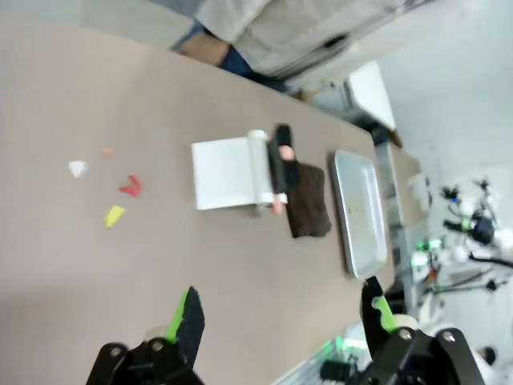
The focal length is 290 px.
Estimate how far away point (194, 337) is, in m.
0.12
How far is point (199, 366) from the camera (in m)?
0.37
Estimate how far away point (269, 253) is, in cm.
52.1
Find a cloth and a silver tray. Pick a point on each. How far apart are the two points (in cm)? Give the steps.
Cloth: at (307, 212), depth: about 61.0 cm
Silver tray: at (353, 172), depth: about 87.3 cm
Gap across the image: about 22.4 cm
Depth gap = 87.3 - 61.0 = 26.3 cm
Distance = sqrt(gap across the image^2 + depth gap^2) = sqrt(22.4^2 + 26.3^2) = 34.5 cm
